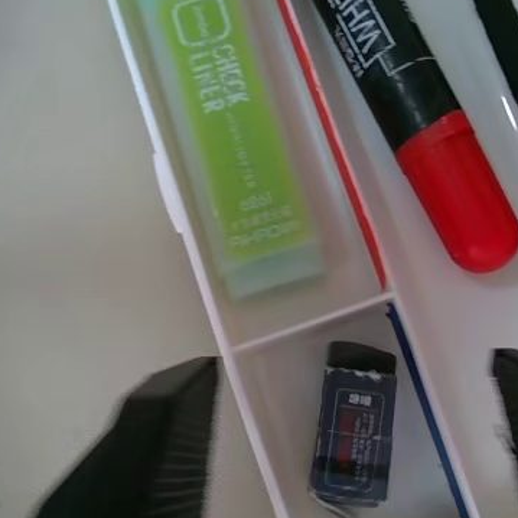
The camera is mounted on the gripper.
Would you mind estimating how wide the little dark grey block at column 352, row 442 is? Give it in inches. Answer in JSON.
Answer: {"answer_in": 0.6}
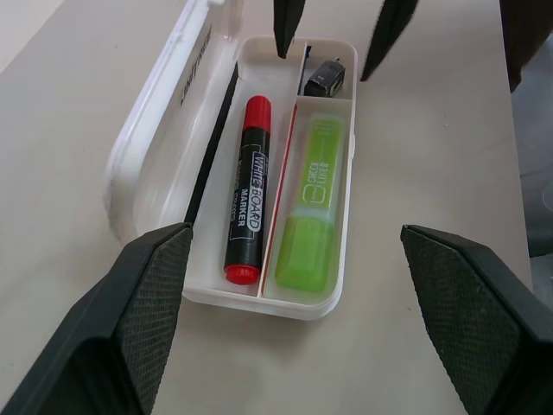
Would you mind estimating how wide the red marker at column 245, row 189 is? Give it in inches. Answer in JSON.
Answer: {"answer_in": 0.6}
